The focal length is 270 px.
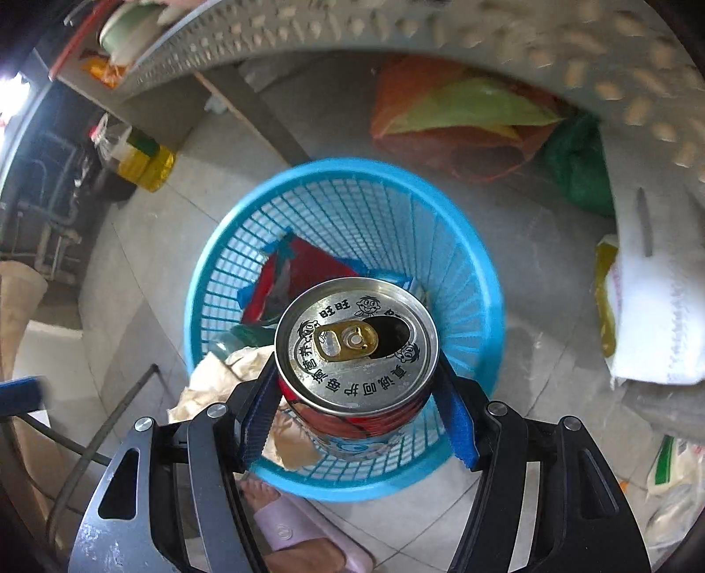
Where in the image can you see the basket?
(440, 212)

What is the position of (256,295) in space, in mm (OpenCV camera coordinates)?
(-101, 6, 248)

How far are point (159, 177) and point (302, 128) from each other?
0.58m

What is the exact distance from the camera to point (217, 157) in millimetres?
617

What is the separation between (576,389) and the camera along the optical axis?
286 millimetres

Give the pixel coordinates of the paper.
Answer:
(212, 379)

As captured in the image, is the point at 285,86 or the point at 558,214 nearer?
the point at 558,214

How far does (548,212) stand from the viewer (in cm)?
33.5

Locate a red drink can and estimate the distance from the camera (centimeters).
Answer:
(356, 348), 9.2 centimeters

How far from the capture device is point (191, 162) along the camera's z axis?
0.67 metres

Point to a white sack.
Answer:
(652, 308)

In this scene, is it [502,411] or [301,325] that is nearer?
[502,411]

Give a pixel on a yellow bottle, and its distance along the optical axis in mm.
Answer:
(145, 163), 610 mm

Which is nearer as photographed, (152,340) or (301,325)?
(301,325)

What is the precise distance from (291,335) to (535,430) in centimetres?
9.2

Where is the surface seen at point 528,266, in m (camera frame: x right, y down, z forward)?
(0.244, -0.034, 0.339)

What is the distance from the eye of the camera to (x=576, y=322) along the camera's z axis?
30.2cm

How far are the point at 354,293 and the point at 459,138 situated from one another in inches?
13.63

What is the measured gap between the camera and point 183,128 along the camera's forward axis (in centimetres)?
66.3

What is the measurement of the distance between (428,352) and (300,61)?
33.63 inches

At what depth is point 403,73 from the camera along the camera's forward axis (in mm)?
302

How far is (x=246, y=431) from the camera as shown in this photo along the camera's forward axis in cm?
6.7
